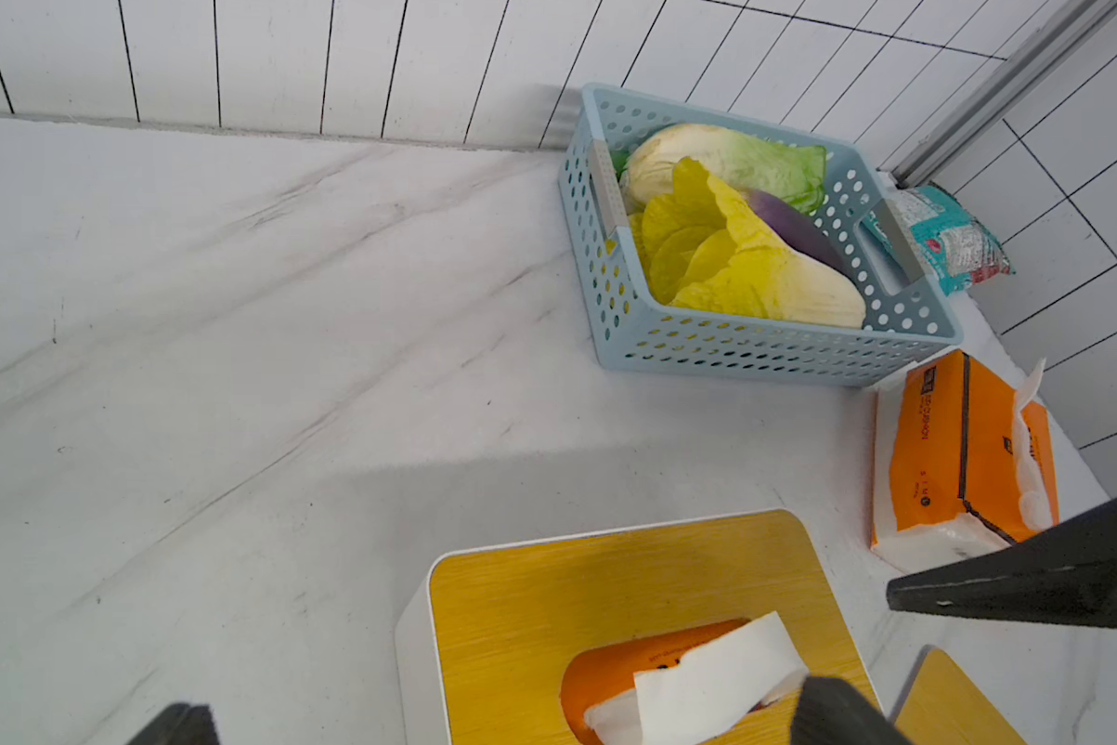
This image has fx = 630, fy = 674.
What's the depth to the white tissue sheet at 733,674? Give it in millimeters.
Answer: 220 millimeters from the camera.
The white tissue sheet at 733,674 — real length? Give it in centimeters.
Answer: Best guess, 7.8 centimeters.
